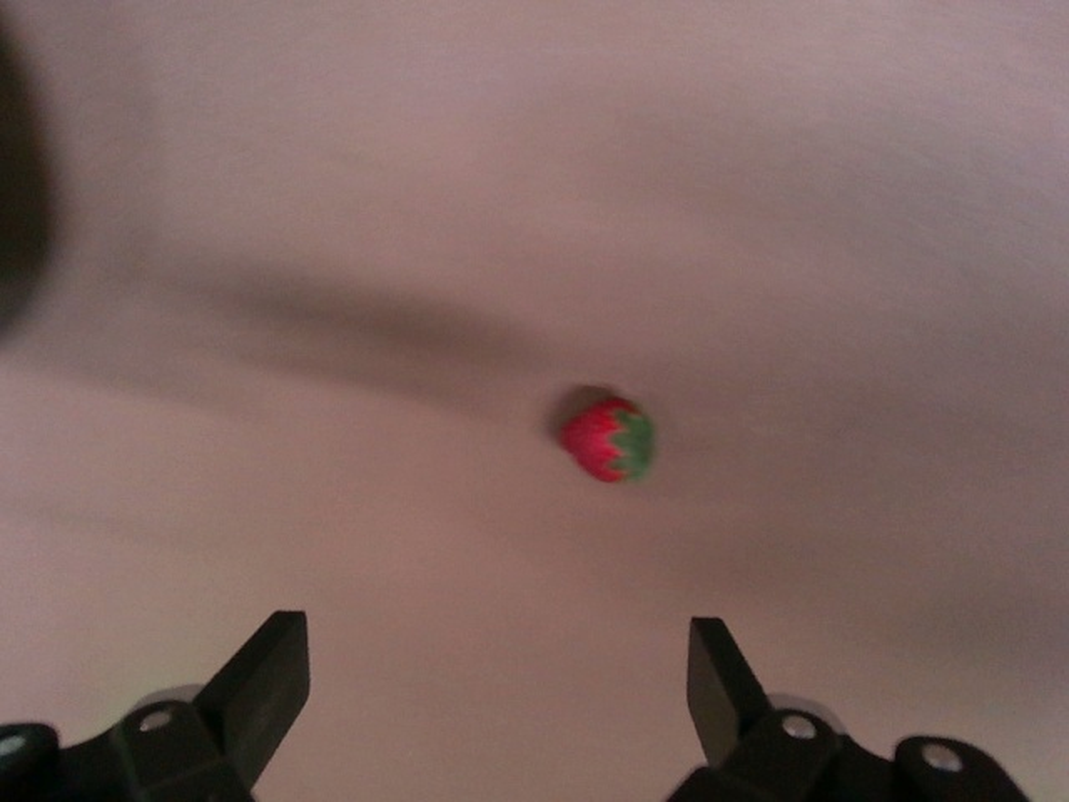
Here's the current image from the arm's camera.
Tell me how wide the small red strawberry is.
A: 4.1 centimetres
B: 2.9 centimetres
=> B
